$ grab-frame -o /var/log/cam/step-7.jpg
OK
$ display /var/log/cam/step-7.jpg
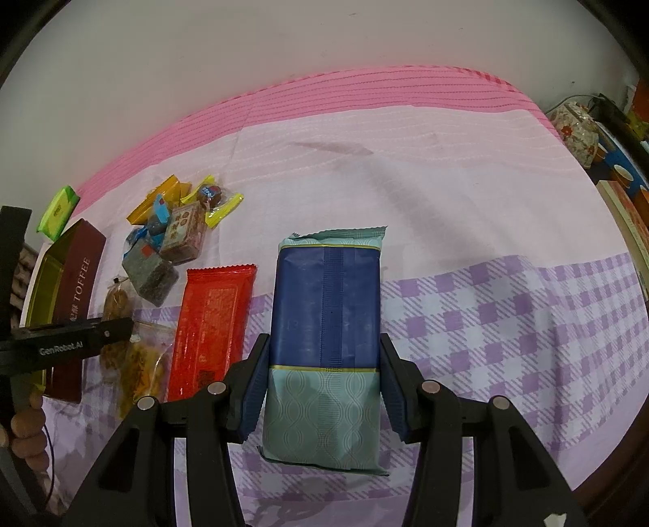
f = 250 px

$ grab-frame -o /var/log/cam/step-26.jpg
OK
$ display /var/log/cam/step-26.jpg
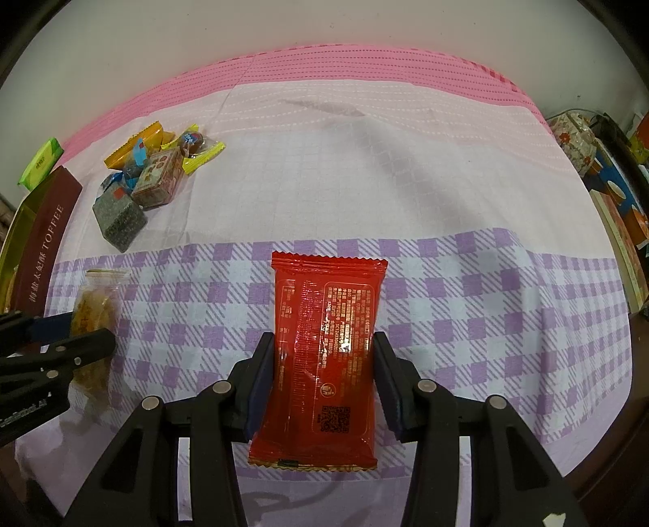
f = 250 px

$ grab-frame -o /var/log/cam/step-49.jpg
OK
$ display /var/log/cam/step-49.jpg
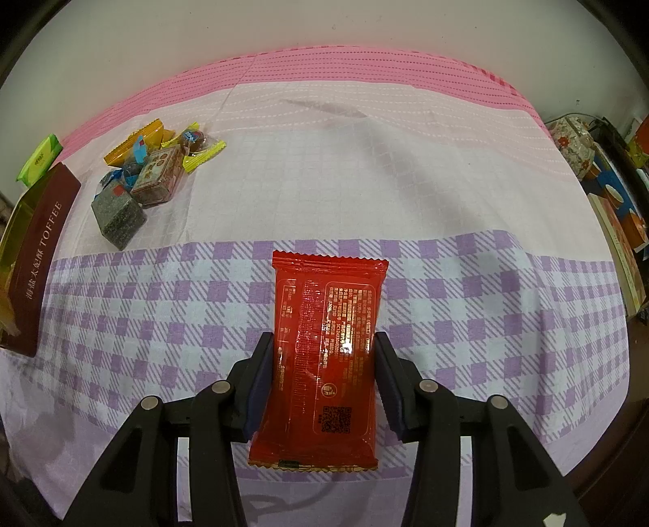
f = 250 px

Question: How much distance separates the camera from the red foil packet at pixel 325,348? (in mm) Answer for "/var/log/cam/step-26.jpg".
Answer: About 94 mm.

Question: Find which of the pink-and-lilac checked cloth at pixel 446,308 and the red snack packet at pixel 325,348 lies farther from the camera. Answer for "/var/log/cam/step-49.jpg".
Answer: That would be the pink-and-lilac checked cloth.

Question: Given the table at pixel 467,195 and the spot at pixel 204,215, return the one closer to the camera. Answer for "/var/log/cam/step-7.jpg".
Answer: It's the table at pixel 467,195.

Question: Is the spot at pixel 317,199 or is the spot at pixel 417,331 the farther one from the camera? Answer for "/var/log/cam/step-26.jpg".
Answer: I'd go with the spot at pixel 317,199.

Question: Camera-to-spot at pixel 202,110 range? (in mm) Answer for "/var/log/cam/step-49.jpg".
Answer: Roughly 210 mm.

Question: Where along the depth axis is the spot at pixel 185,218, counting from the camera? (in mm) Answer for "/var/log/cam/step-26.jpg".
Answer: Roughly 150 mm.

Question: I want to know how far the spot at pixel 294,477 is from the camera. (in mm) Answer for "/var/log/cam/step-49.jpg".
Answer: Somewhere near 89 mm.

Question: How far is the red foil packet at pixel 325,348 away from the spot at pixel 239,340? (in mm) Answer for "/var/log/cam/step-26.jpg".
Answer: About 49 mm apart.

